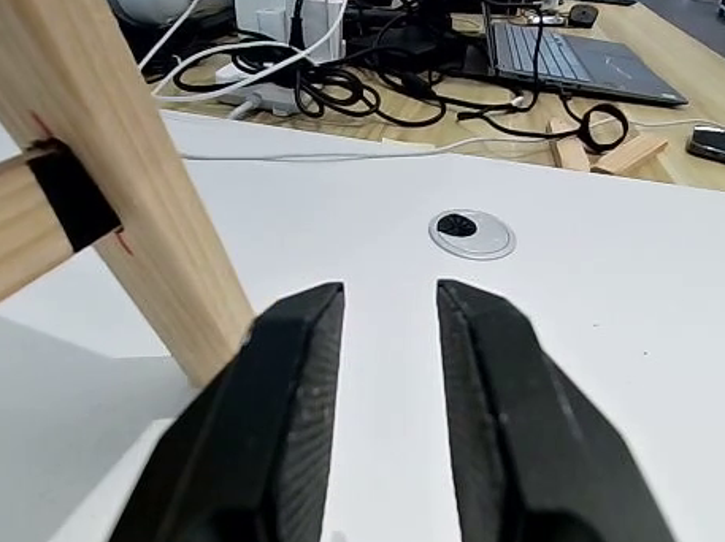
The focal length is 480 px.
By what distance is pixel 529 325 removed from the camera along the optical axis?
74mm

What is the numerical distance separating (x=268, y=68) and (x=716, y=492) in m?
0.438

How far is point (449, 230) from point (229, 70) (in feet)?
0.989

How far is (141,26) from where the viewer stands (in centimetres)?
55.6

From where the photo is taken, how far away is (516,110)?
52.4cm

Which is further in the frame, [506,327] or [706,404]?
[706,404]

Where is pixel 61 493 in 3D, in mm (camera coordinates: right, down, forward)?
(-101, 75, 169)

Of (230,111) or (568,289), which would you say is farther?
(230,111)

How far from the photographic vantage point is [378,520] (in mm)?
164

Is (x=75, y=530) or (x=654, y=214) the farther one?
(x=654, y=214)

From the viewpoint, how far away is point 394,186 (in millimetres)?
353

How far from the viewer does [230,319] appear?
0.559 ft

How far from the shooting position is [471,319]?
0.076 meters

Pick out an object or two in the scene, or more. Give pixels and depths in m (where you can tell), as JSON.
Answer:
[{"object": "laptop", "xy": [559, 54], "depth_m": 0.689}, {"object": "leg", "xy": [88, 94], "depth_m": 0.108}, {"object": "cable grommet", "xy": [471, 232]}]

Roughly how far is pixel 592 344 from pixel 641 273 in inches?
3.28

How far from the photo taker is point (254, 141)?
39.3cm

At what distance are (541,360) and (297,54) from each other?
1.425 ft

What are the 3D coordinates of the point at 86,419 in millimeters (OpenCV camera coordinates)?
(-105, 56, 191)
